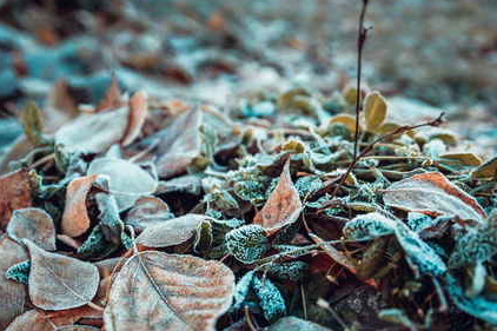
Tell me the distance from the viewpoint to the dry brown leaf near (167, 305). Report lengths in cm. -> 22.8 cm.
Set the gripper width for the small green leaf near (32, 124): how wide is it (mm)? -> 12 mm.
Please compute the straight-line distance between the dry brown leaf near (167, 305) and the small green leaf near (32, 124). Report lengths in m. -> 0.167 m.
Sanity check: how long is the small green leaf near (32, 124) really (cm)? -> 2.8 cm.
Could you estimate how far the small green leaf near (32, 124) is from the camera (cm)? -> 32.2 cm.
